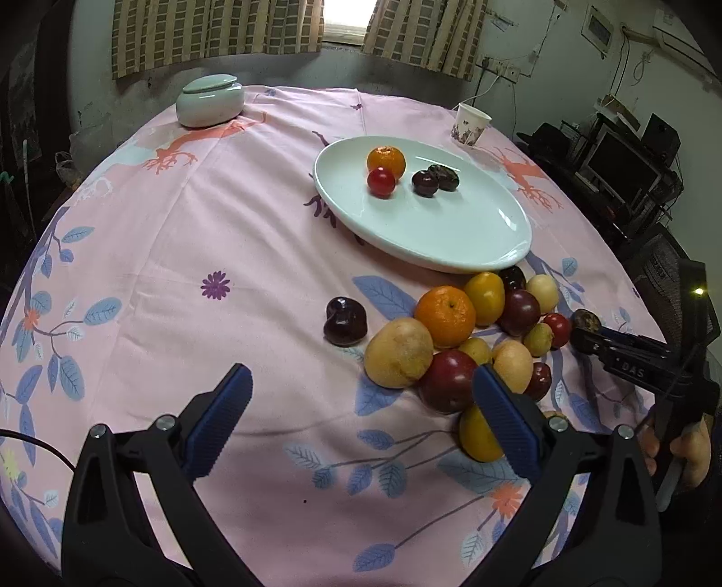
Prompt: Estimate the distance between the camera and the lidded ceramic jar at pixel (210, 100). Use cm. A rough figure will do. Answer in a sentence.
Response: The z-distance from the camera to the lidded ceramic jar at pixel (210, 100) is 35 centimetres.

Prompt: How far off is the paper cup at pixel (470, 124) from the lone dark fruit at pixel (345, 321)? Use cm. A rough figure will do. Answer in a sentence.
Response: The lone dark fruit at pixel (345, 321) and the paper cup at pixel (470, 124) are 48 centimetres apart.

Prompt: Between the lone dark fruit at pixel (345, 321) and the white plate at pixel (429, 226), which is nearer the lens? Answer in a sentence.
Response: In the depth comparison of the white plate at pixel (429, 226) and the lone dark fruit at pixel (345, 321), the closer one is the lone dark fruit.

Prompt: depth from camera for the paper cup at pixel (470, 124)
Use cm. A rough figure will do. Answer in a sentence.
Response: The paper cup at pixel (470, 124) sits 44 centimetres from the camera.

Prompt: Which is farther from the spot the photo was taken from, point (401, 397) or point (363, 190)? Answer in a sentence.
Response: Between point (401, 397) and point (363, 190), the object deeper in the scene is point (363, 190).

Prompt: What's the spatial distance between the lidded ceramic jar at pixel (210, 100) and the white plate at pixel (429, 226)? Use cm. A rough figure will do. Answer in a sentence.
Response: The lidded ceramic jar at pixel (210, 100) and the white plate at pixel (429, 226) sit about 43 centimetres from each other.

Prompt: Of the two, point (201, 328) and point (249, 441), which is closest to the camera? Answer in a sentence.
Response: Of point (201, 328) and point (249, 441), the lower depth value goes to point (249, 441).

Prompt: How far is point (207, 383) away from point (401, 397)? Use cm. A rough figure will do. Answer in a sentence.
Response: The 3D distance between point (207, 383) and point (401, 397) comes to 13 centimetres.

